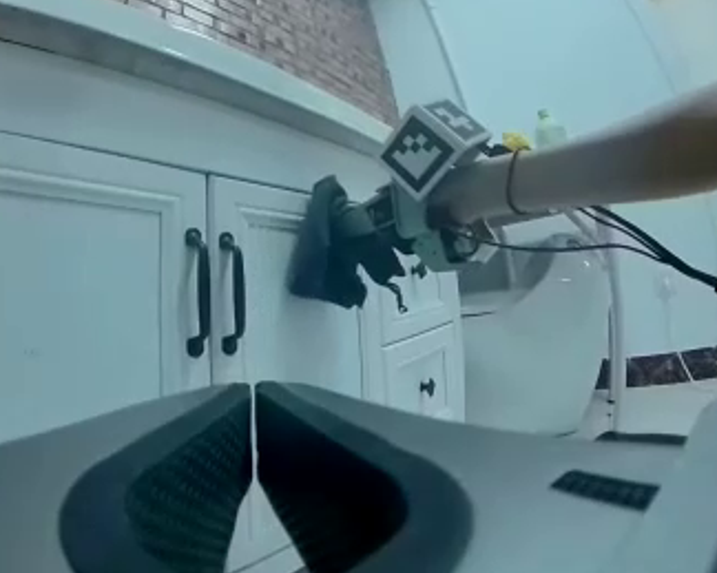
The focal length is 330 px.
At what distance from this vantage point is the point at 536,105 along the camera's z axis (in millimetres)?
1515

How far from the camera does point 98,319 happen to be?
225mm

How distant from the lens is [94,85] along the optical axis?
0.203 metres

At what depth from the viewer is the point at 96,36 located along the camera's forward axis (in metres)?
0.173

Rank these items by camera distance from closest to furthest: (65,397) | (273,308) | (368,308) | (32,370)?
(32,370), (65,397), (273,308), (368,308)

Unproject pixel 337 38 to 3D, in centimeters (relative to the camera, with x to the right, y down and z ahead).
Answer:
(-3.6, -126.8, 145.7)

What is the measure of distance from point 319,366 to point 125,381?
0.244 m

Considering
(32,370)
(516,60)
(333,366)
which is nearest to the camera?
(32,370)

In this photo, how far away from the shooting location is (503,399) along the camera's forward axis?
3.522 ft

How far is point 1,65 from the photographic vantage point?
130 millimetres

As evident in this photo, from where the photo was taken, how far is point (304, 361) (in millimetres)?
417

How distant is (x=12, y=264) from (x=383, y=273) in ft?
1.239

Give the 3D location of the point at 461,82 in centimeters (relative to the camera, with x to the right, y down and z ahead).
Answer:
(62.7, -107.3, 167.6)

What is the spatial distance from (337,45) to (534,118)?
1.055 m

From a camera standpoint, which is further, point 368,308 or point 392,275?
point 368,308

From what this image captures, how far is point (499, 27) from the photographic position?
1525mm

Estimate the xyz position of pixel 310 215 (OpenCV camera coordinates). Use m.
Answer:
(-0.055, -0.085, 0.396)

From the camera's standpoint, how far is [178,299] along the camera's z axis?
0.940 feet

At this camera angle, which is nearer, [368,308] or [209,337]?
[209,337]

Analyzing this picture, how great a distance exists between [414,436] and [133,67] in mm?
360

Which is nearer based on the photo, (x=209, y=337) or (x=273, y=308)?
(x=209, y=337)

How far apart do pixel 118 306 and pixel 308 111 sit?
0.331m

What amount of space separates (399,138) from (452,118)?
53 millimetres
